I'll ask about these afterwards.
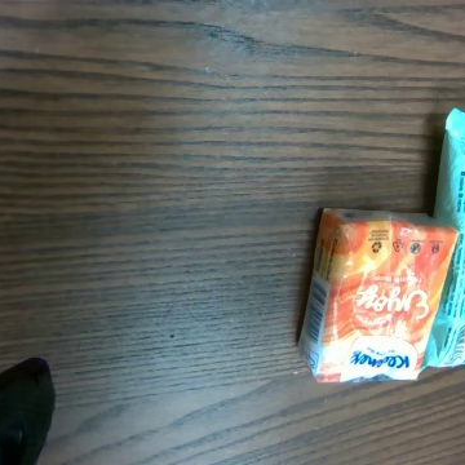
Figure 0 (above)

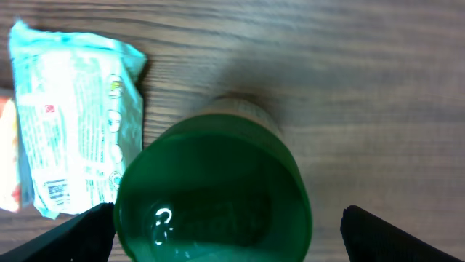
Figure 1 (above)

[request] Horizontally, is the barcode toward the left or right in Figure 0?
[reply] right
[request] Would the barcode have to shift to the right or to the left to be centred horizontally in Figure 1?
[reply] right
